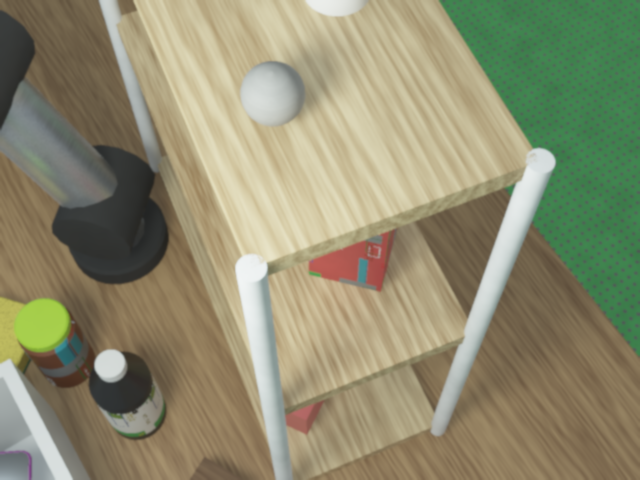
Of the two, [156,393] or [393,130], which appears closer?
[393,130]

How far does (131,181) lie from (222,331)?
213 millimetres

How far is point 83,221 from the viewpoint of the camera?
1.019m

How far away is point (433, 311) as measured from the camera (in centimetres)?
80.6

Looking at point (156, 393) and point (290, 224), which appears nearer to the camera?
point (290, 224)

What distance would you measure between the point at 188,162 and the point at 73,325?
0.820 feet

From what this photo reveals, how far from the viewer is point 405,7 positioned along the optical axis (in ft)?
2.014

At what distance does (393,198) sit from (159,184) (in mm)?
720

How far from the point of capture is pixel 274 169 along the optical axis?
553 mm

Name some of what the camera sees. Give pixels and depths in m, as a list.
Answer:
- bottle [127,394]: 0.941 m

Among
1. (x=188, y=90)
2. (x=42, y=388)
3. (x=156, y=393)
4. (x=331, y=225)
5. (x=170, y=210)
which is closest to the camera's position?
(x=331, y=225)

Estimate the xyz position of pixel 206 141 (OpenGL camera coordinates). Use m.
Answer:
(-0.071, 0.061, -0.562)

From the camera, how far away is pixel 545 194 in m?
2.002

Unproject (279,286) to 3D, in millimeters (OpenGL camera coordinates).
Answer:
(-37, -42, -818)

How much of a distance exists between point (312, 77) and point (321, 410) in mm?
550

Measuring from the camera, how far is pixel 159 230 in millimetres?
1139

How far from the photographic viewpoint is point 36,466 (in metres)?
1.031

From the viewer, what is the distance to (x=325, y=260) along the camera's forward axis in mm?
788
